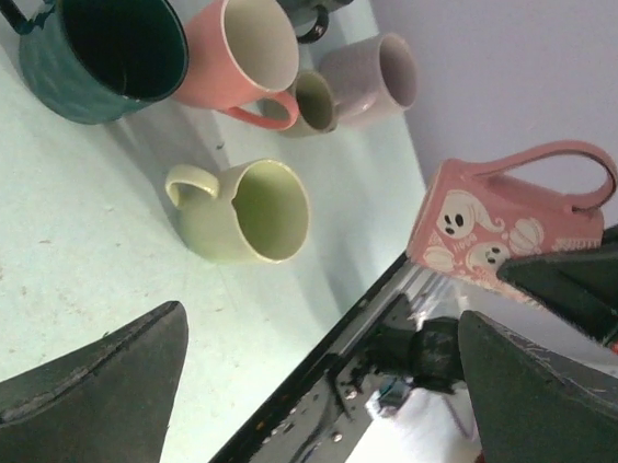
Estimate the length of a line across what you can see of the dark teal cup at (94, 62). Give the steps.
Actual size ≈ 11.1 cm
Edges: (20, 62), (187, 62)
Apparent size = 187 − 20 = 167 px
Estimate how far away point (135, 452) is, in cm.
11.0
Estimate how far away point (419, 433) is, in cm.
72.7
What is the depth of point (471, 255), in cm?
33.9
